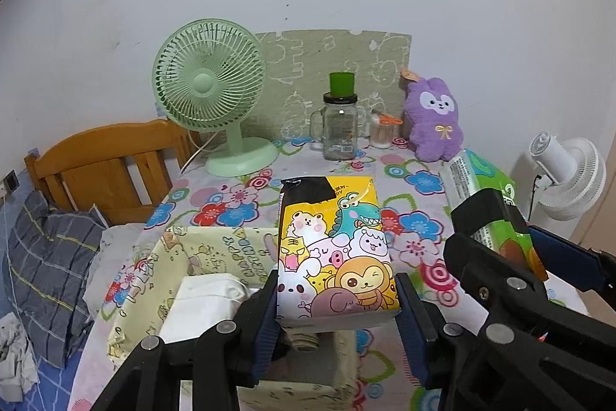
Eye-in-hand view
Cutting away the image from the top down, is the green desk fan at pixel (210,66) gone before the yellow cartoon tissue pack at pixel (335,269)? yes
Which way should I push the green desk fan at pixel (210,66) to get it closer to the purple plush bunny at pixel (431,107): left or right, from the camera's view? right
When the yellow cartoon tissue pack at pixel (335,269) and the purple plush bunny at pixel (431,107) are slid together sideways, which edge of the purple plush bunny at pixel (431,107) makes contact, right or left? left
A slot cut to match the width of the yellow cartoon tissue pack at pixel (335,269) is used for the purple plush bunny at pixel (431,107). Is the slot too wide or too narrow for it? too narrow
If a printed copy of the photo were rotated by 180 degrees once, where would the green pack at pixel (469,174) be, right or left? left
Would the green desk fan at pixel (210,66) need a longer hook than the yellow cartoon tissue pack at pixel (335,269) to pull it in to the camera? yes
